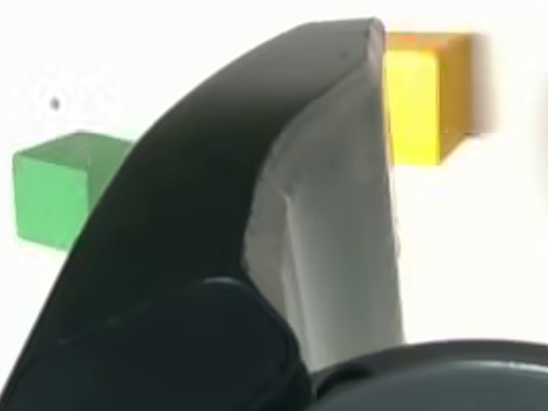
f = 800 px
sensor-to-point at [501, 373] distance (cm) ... 6
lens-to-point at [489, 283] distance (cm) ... 31
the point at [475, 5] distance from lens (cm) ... 28
